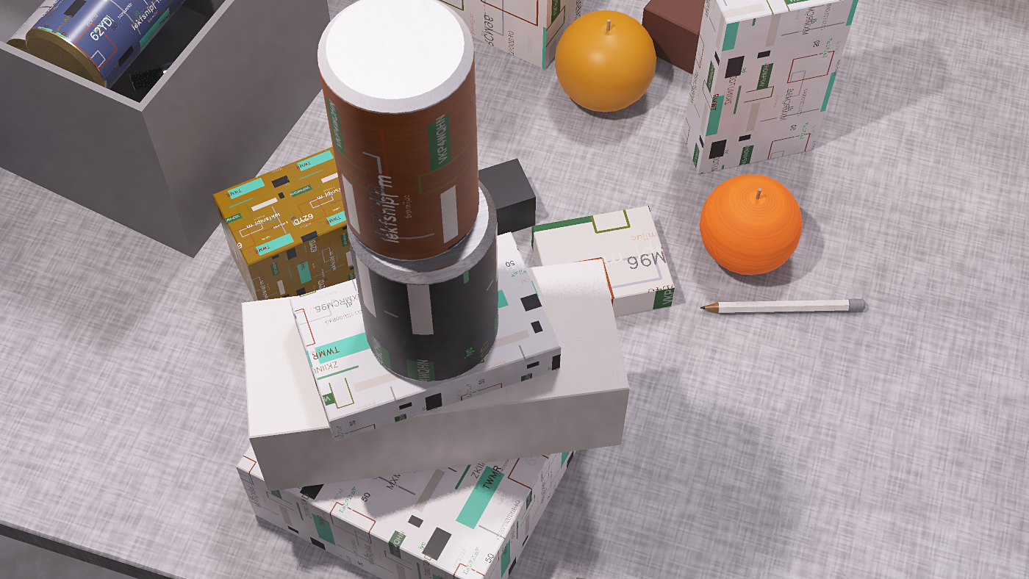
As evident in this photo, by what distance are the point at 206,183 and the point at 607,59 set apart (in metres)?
0.302

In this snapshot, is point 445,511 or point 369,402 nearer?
point 369,402

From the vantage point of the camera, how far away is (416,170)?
62.4 cm

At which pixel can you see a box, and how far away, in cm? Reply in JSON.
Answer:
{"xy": [619, 252], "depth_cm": 100.6}

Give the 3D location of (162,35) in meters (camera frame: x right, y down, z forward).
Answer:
(-0.279, -0.202, 1.140)

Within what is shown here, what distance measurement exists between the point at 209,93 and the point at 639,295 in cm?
32.2

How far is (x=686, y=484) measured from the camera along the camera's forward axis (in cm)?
94.5

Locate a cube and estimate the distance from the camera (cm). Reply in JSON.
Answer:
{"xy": [510, 195], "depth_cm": 102.0}

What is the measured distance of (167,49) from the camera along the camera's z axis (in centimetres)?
113.2

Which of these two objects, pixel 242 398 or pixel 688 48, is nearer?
pixel 242 398

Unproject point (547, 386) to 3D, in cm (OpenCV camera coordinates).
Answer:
(1.8, 5.5, 81.0)

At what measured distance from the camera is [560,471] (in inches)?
36.65

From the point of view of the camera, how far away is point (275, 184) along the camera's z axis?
978mm

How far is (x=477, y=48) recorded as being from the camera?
113.8 centimetres

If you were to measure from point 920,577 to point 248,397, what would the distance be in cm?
43.9

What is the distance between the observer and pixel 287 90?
1.063 meters

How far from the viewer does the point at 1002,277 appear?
1028mm

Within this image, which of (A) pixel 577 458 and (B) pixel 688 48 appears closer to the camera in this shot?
(A) pixel 577 458

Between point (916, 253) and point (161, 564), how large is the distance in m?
0.568
